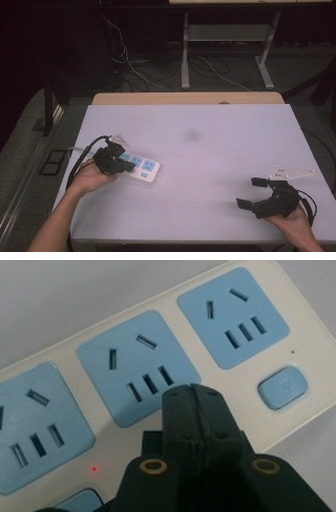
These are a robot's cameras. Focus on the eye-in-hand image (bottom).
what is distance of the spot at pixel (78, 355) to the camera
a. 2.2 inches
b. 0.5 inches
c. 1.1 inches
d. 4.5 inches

d

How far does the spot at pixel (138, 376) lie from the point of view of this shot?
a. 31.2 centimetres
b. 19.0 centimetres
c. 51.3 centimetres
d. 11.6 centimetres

d

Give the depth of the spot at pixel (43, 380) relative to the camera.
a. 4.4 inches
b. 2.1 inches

a

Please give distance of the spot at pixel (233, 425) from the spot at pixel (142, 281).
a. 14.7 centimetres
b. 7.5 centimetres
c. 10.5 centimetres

c

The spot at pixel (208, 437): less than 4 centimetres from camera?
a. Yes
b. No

b

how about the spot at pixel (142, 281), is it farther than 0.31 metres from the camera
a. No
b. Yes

a

